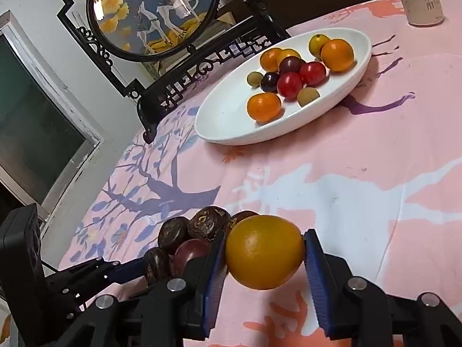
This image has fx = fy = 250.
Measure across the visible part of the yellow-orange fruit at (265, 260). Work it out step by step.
Real span ≈ 3.7 cm
Edges: (265, 214), (265, 290)
Apparent span = 290 - 214 = 76 px
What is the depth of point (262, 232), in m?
0.112
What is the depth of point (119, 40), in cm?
42.5
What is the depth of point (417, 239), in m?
0.125
